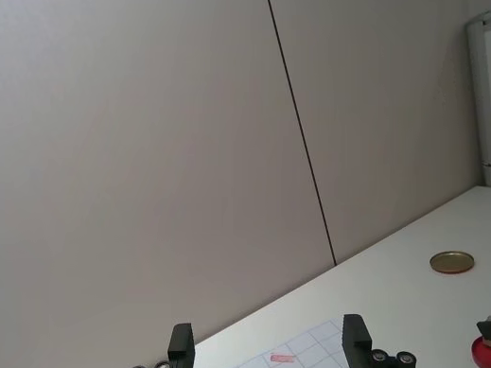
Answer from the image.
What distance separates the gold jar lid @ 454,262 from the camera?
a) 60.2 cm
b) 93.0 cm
a) 60.2 cm
